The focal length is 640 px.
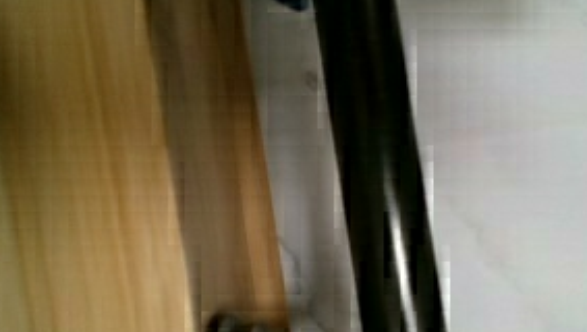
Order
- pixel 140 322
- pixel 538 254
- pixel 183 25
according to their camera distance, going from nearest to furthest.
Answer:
pixel 140 322 → pixel 183 25 → pixel 538 254

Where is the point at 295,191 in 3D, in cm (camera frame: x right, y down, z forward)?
(0.1, 1.0, 24.5)

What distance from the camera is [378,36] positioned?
156 millimetres

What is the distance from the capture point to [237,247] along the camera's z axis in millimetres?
195

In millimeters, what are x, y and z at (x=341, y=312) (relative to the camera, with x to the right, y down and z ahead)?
(18, 56, 243)

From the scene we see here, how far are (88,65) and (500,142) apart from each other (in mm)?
167

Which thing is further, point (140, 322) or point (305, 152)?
point (305, 152)

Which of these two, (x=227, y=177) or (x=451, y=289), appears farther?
(x=451, y=289)

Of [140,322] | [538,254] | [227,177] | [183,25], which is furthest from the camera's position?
[538,254]

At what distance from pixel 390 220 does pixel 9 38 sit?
90 millimetres

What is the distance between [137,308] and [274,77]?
0.478ft

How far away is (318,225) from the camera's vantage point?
244 millimetres

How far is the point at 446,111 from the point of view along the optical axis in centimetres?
24.2

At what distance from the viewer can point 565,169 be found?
0.774ft

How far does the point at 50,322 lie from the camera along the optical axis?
0.118 metres

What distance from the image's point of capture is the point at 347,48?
15.7cm

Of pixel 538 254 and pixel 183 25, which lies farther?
pixel 538 254

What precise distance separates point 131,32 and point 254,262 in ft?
0.373

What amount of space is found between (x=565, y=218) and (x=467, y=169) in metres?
0.041

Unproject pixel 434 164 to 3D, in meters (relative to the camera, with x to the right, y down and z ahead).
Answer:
(0.054, 0.000, 0.242)

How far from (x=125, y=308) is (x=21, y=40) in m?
0.052

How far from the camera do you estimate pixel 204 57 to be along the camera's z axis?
191 millimetres

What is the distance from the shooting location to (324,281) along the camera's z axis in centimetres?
24.3
